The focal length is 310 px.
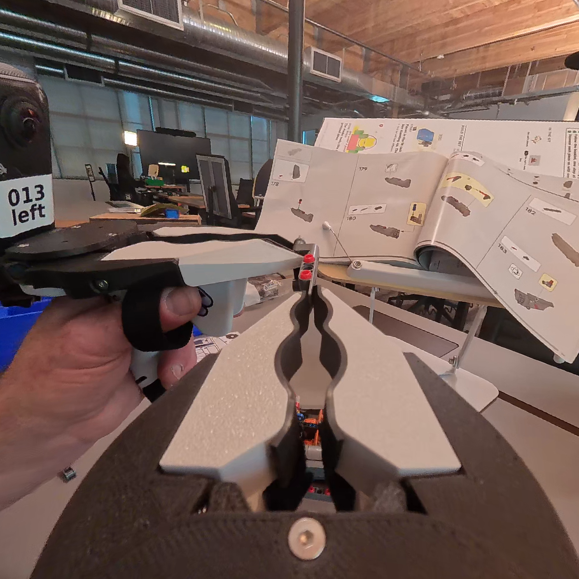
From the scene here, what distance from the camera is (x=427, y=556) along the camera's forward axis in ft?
0.137

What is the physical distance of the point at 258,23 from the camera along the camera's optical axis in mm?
5320

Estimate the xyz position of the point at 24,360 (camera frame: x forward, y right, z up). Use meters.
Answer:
(0.178, -0.142, -0.041)

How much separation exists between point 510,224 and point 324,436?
0.338 meters

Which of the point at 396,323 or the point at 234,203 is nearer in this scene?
the point at 396,323

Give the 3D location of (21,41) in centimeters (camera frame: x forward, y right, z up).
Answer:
(498.9, -361.0, 333.1)

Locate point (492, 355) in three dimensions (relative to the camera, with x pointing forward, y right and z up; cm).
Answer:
(53.4, 37.3, -12.4)

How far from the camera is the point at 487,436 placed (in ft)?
0.210

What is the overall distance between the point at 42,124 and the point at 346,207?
359 millimetres

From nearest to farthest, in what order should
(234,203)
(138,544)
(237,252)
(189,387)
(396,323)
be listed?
(138,544) → (189,387) → (237,252) → (396,323) → (234,203)

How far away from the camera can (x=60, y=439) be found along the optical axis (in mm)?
191

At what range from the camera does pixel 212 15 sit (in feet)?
14.671

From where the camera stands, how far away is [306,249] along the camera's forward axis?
17.9cm

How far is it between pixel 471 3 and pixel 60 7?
5.055 meters

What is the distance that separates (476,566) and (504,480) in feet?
0.069

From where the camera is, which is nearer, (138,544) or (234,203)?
(138,544)

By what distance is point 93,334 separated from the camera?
0.168m

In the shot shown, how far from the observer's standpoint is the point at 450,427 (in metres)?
0.066

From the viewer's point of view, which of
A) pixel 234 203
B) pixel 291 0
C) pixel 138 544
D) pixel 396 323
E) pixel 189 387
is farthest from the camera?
pixel 234 203

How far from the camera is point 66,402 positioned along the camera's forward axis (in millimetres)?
176

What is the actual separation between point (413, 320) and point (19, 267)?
665 mm

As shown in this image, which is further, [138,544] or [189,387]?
[189,387]
